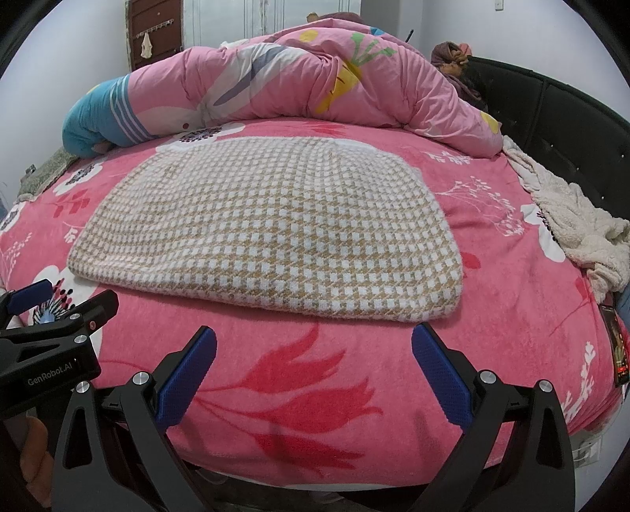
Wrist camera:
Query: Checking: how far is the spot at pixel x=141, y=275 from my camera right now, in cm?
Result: 20.1
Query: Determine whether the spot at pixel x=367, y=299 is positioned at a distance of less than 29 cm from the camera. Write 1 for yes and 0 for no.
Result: 1
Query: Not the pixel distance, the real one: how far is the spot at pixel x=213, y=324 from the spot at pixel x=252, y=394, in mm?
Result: 70
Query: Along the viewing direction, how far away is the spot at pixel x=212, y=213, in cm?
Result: 22.7
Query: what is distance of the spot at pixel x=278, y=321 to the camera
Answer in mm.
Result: 199
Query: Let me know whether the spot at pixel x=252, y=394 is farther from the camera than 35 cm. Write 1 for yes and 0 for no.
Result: 0
